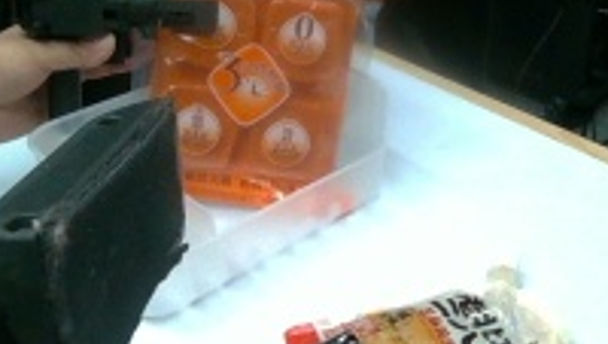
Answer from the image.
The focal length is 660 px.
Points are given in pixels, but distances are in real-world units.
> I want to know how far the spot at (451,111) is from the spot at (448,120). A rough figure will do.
Somewhere around 2 cm.
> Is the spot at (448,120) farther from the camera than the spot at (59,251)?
Yep.
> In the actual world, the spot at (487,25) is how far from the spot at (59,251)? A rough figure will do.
The distance is about 176 cm.
